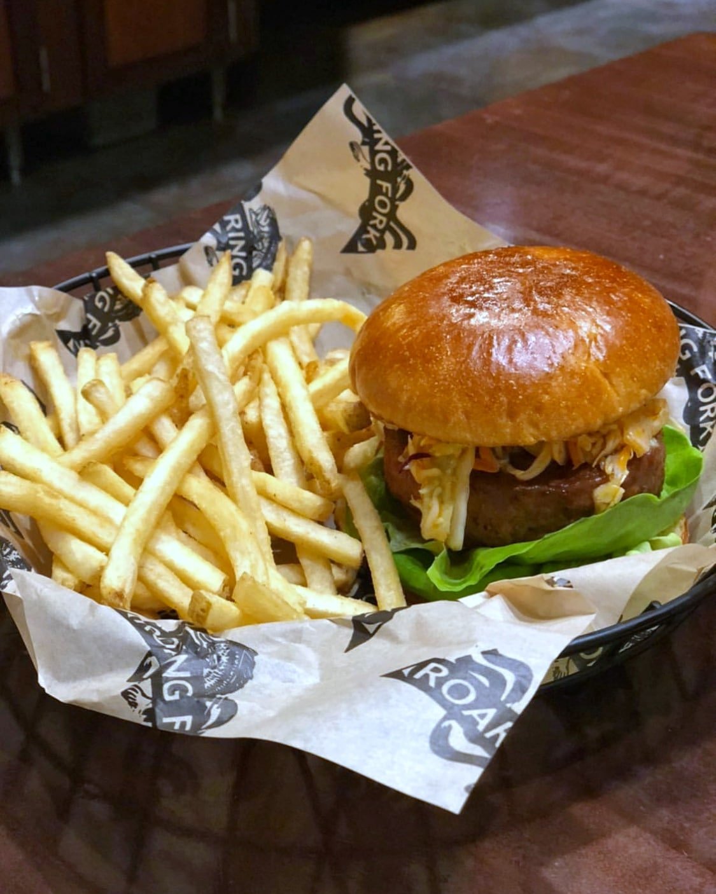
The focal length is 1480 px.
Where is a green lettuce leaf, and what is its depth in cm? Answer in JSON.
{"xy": [550, 549], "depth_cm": 52.0}
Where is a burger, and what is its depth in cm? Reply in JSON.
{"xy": [522, 394], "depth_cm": 50.1}
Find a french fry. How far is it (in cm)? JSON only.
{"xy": [228, 427], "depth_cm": 53.7}
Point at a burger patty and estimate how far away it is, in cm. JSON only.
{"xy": [519, 498], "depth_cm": 52.0}
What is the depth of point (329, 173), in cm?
68.9
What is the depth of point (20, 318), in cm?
63.7
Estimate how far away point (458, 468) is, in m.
0.522
